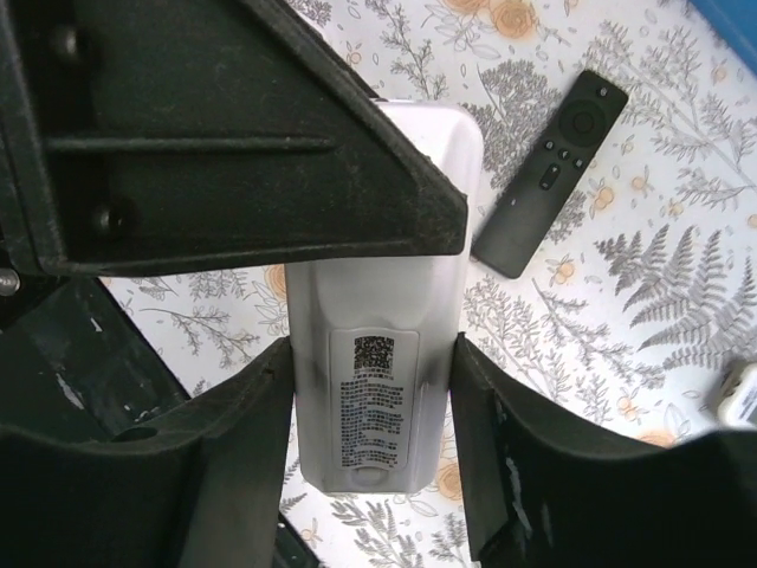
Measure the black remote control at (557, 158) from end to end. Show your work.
Physical size: about 14.8 cm
Edges: (492, 266), (605, 81)
Size in pixels = sqrt((605 - 492)^2 + (266 - 81)^2) = 217 px
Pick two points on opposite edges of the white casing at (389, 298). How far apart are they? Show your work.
Physical size: about 4.7 cm
Edges: (287, 284), (461, 309)
Size in pixels = sqrt((461 - 287)^2 + (309 - 284)^2) = 176 px
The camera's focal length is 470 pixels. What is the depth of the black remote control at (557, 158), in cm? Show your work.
Depth = focal length * physical size / size in pixels = 470 * 14.8 / 217 = 32.1 cm
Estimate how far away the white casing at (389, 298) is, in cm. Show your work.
Depth = focal length * physical size / size in pixels = 470 * 4.7 / 176 = 12.6 cm
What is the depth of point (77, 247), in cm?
8.2
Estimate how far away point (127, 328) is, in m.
0.335
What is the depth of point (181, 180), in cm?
9.0
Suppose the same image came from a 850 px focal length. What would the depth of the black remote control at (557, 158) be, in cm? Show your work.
Depth = focal length * physical size / size in pixels = 850 * 14.8 / 217 = 58.0 cm
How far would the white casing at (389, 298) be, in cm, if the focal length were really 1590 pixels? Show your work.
Depth = focal length * physical size / size in pixels = 1590 * 4.7 / 176 = 42.5 cm
